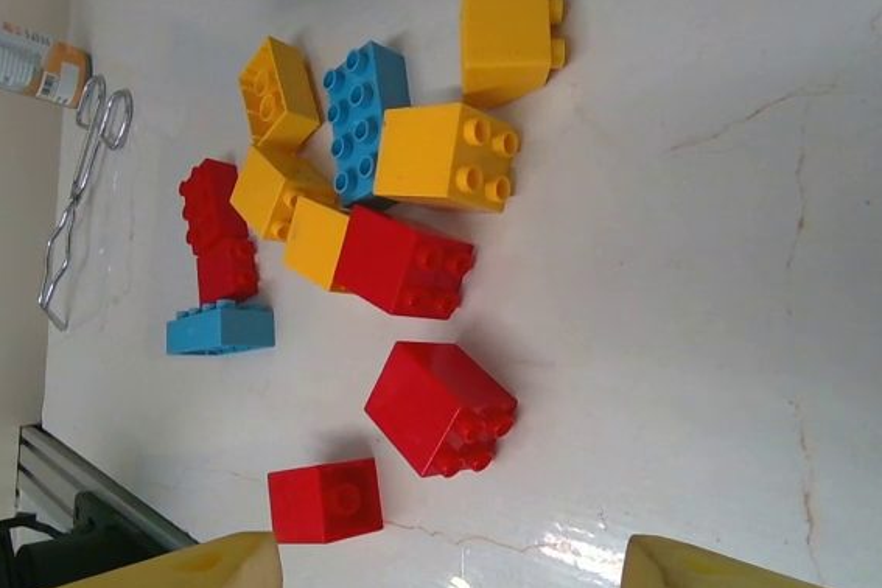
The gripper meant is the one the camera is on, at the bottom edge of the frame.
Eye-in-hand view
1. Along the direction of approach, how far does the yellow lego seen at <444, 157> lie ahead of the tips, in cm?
14.3 cm more.
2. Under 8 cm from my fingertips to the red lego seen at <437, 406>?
Nope
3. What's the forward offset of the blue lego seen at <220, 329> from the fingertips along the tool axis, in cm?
Approx. 20.9 cm.
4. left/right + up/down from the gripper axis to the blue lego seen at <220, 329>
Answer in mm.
To line the gripper up with the blue lego seen at <220, 329> in its own frame, it should move 116 mm to the left and 59 mm down.
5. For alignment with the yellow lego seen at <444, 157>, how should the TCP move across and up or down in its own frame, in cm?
The gripper should go 0.3 cm to the left and 3.6 cm up.
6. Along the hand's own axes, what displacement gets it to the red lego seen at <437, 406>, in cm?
The hand-frame displacement from the fingertips to the red lego seen at <437, 406> is 0.4 cm to the left, 3.8 cm down and 10.5 cm forward.
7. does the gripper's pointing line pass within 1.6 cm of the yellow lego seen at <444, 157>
Nope
